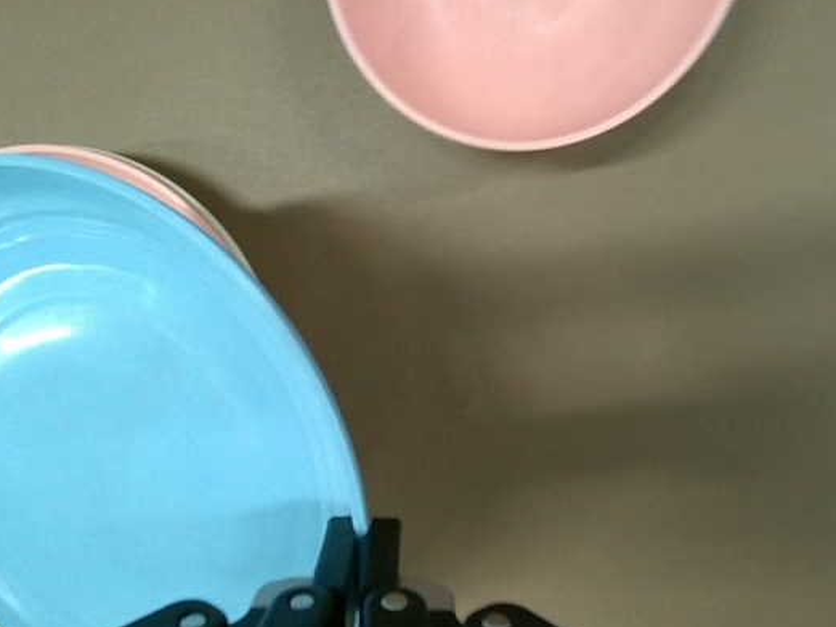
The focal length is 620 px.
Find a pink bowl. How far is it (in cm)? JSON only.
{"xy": [509, 47], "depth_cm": 24.0}
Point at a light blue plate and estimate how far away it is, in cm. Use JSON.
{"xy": [121, 444], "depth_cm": 17.4}
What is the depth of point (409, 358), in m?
0.283
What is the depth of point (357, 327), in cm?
28.4
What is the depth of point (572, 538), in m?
0.289
